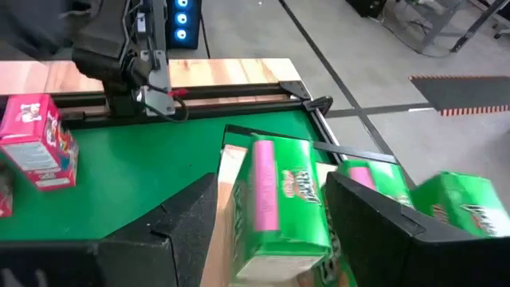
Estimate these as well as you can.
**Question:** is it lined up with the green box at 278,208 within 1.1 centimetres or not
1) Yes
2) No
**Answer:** 2

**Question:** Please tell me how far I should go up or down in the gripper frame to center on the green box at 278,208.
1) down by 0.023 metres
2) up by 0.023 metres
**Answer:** 1

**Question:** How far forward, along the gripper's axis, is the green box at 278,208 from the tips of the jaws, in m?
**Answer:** 0.016 metres.

